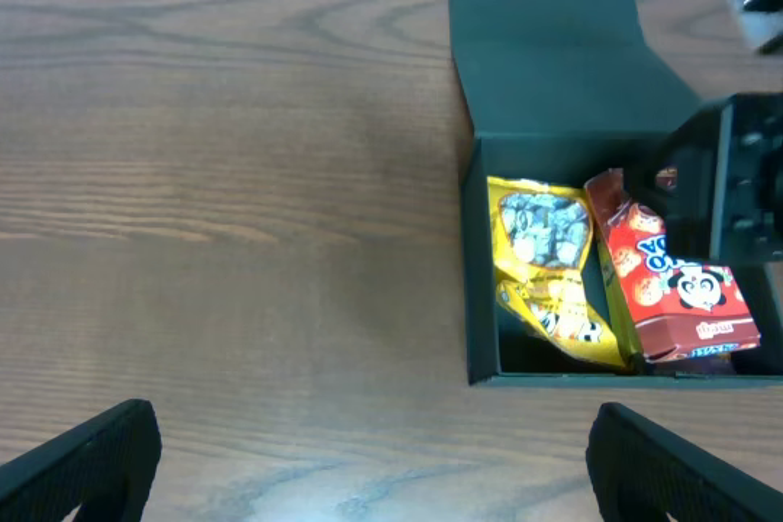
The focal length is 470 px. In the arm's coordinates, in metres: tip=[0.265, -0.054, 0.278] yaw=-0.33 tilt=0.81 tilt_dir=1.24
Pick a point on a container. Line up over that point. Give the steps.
Container: at (485, 292)
Going straight down, the gripper lands at: (368, 431)
Error right in the image ≈ 0.084 m
Error up in the image ≈ 0.095 m
Image right, in the arm's axes = (cos(yaw), sin(yaw)) = (cos(-0.33), sin(-0.33)) = (0.946, -0.324)
Image up, in the arm's axes = (-sin(yaw), cos(yaw)) = (0.324, 0.946)
Move = error right × image right + error up × image up = 0.084 × (0.946, -0.324) + 0.095 × (0.324, 0.946) = (0.110, 0.063) m
New position = tip + move = (0.265, -0.054) + (0.110, 0.063) = (0.375, 0.009) m
Length of the move = √(0.110² + 0.063²) = 0.127 m
Already lined up (within 0.02 m)? 0.127 ≥ 0.02, so no
